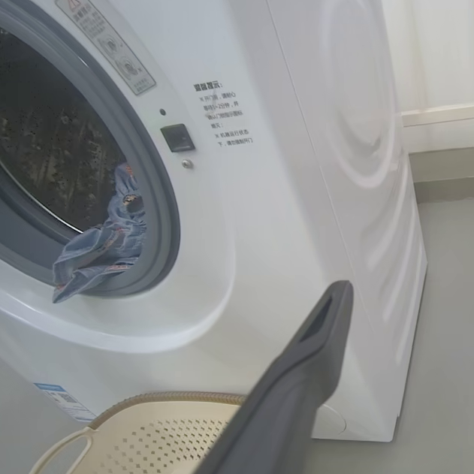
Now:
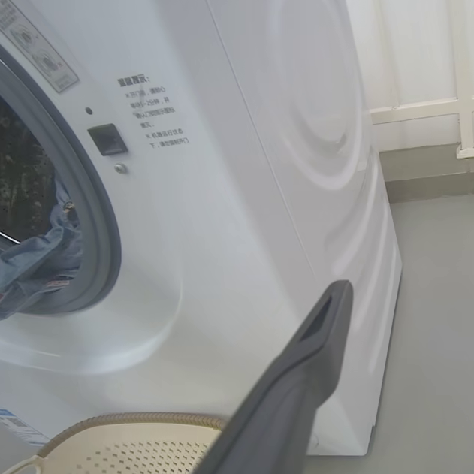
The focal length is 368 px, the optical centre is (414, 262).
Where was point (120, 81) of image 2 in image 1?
[196, 86]
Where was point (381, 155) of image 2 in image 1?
[411, 156]
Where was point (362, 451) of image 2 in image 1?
[388, 437]
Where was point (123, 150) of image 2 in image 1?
[191, 148]
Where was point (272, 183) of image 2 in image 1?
[319, 181]
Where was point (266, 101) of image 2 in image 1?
[316, 105]
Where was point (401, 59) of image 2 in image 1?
[430, 64]
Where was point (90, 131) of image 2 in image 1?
[162, 129]
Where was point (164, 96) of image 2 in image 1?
[234, 100]
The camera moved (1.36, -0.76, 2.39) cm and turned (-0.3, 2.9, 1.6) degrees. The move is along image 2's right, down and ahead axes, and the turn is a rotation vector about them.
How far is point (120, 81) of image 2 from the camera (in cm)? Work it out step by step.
Same point in image 1: (196, 86)
Lens distortion: too large to triangulate
Depth by eye: about 22.8 cm
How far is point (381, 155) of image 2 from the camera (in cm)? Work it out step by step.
Same point in image 1: (411, 156)
Lens distortion: small
With the camera's turn undone = (411, 156) rotated by (0.3, -2.9, -1.6) degrees = (389, 154)
Parallax in x = 389 - 381 = 8 px, too small to triangulate
Depth by eye: about 129.5 cm
